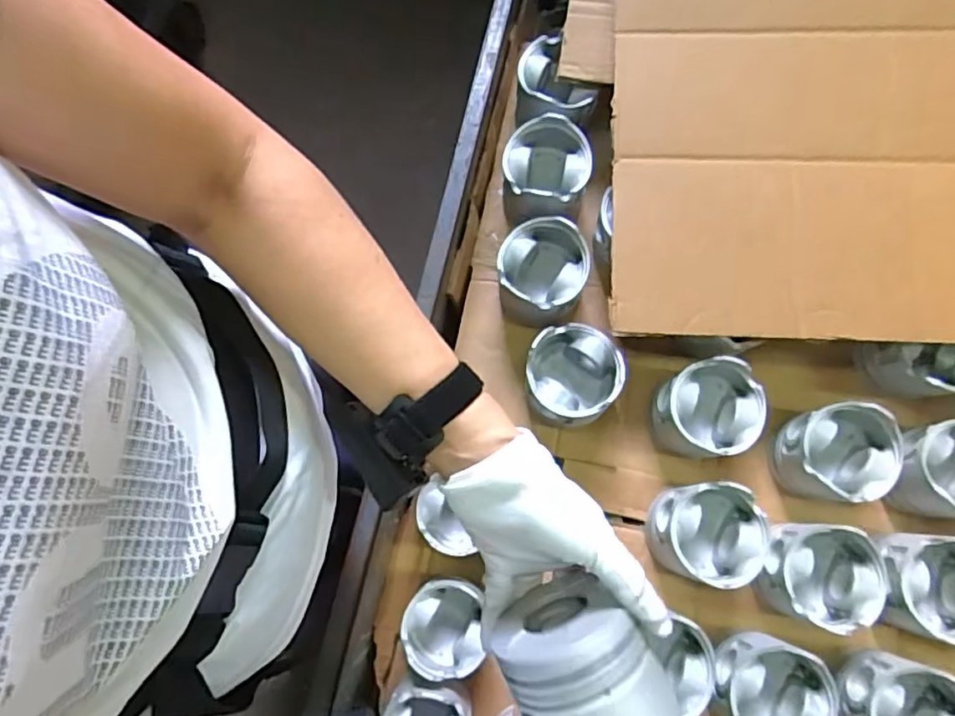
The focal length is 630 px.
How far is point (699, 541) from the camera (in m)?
0.57
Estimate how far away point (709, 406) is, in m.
0.59
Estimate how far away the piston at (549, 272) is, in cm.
67.1
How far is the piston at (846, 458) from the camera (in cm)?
63.1
